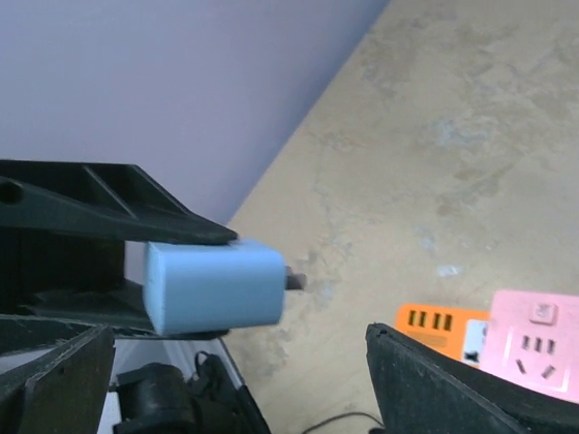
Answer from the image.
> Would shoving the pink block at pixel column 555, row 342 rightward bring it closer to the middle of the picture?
No.
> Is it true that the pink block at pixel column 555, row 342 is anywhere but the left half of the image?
Yes.
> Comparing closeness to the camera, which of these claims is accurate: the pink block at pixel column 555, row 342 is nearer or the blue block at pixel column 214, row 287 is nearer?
The blue block is nearer.
